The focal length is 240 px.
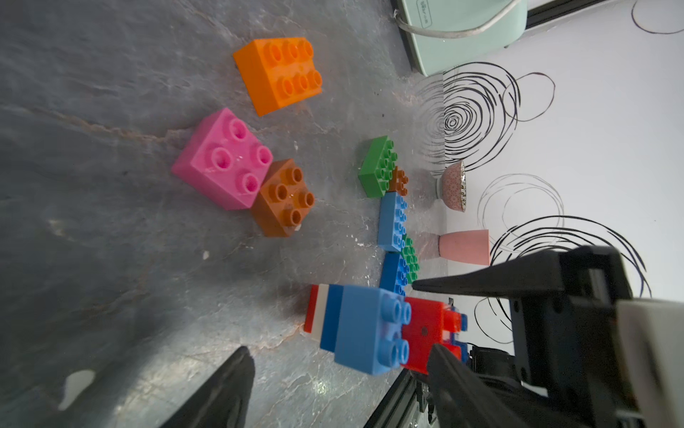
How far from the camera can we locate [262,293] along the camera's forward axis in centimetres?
14.3

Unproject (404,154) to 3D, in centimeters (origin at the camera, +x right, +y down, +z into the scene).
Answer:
(10.6, -9.4, 38.6)

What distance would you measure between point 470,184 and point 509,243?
18.7 centimetres

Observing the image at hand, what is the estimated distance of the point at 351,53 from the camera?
0.809ft

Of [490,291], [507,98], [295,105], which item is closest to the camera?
[490,291]

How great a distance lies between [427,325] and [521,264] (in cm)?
6.5

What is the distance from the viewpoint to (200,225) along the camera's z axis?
11.4 cm

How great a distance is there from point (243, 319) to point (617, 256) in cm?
20.0

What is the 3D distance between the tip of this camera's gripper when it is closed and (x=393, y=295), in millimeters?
34

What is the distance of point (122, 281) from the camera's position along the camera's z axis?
3.52 inches

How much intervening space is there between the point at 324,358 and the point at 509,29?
46.2 cm

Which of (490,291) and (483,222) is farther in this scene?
(483,222)

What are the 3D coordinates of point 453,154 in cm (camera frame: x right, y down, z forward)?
(35.7, -18.2, 74.6)

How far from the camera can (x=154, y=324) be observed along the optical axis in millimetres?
98

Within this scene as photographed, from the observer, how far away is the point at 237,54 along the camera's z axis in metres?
0.130

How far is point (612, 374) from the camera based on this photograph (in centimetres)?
10.8

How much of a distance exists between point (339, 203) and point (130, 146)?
0.493 ft

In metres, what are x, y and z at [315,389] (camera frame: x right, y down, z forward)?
(-0.018, 0.122, 0.181)

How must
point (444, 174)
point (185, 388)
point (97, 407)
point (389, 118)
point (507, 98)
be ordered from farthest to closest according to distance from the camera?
1. point (507, 98)
2. point (444, 174)
3. point (389, 118)
4. point (185, 388)
5. point (97, 407)

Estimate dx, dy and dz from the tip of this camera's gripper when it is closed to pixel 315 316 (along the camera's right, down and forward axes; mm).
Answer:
(-15, 8, 54)

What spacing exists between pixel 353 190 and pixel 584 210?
674 mm

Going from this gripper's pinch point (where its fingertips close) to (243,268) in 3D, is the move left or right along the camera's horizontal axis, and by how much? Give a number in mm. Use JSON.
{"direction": "left", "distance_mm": 53}

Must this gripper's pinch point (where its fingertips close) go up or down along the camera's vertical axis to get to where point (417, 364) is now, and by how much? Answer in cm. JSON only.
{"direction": "down", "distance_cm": 1.8}

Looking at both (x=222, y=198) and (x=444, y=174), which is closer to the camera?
(x=222, y=198)

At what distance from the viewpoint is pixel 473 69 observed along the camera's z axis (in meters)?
0.723

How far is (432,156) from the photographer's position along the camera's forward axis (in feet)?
1.850

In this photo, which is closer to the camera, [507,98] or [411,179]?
[411,179]
